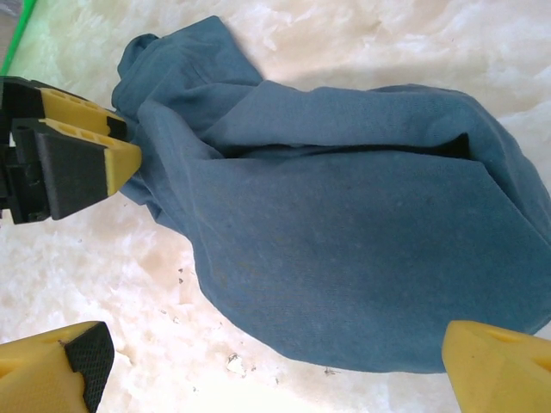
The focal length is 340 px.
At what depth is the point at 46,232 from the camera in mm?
375

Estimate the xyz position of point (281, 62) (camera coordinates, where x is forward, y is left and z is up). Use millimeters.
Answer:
(279, -5, 122)

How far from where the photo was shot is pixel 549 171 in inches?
7.23

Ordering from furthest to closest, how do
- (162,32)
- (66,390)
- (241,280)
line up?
(162,32) > (241,280) > (66,390)

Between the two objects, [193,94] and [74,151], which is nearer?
[74,151]

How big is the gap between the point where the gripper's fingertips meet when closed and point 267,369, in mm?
156

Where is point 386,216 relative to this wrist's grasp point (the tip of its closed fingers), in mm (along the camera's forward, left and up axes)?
(71, -53, 32)

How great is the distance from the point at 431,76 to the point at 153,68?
0.232 m

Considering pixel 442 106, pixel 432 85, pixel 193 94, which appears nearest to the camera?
pixel 442 106

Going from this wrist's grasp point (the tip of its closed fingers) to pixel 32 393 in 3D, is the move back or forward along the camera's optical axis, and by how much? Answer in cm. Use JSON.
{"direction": "back", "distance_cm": 2.7}

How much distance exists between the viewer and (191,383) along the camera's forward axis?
25.5 cm

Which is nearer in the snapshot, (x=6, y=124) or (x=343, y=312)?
(x=343, y=312)

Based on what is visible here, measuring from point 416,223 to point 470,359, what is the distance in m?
0.087

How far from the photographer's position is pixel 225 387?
24.2cm

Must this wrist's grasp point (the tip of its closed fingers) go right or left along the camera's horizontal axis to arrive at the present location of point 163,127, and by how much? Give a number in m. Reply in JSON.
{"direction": "left", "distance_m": 0.078}

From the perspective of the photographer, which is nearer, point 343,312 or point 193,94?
point 343,312

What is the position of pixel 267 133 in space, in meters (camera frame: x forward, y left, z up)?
(0.204, 0.005, 0.046)

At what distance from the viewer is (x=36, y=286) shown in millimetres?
363

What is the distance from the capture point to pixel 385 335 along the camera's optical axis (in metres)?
0.163

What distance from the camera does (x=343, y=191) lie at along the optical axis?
0.566 feet

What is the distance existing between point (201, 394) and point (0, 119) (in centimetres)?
22.4

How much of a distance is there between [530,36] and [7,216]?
54.5 cm

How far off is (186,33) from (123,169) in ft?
0.509

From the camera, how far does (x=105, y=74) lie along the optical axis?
386 mm

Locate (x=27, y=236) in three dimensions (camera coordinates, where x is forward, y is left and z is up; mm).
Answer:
(389, 289, -30)

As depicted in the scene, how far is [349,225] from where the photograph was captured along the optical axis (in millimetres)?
171
